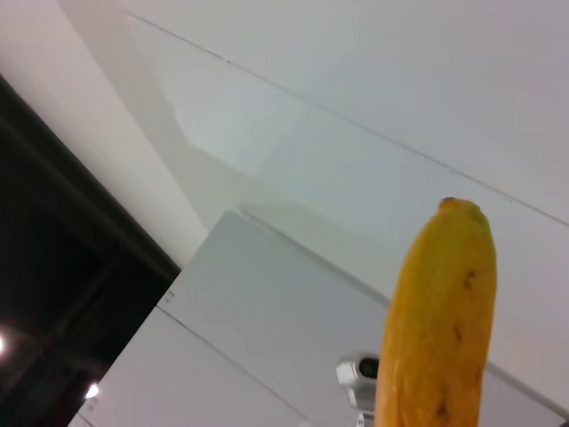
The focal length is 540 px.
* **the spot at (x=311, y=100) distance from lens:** 0.74 m
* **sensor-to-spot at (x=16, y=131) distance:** 1.72 m
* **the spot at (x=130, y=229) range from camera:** 2.40 m
